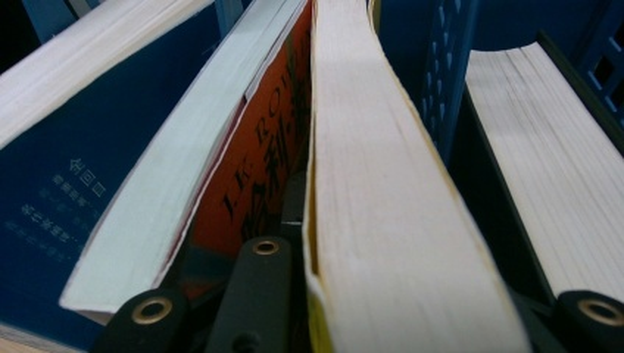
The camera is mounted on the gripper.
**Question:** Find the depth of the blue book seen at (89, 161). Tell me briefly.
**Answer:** Approximately 4.3in.

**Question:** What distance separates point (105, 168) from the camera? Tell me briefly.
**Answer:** Approximately 4.6in.

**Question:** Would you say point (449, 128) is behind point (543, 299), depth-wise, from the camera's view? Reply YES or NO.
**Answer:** YES

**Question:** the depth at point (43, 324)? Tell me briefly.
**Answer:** Around 4.0in.

